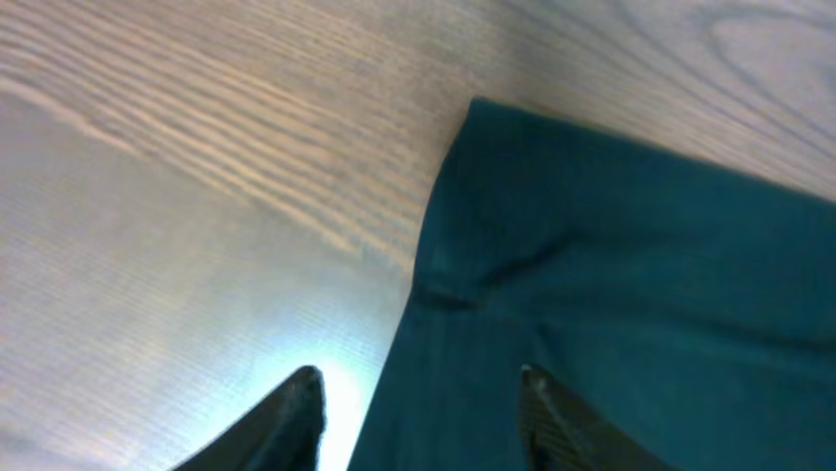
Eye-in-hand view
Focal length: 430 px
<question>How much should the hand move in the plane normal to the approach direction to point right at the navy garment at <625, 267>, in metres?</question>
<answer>Right 0.138 metres, down 0.073 metres.</answer>
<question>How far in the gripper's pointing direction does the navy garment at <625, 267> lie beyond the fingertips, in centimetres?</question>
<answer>17.7 centimetres.</answer>
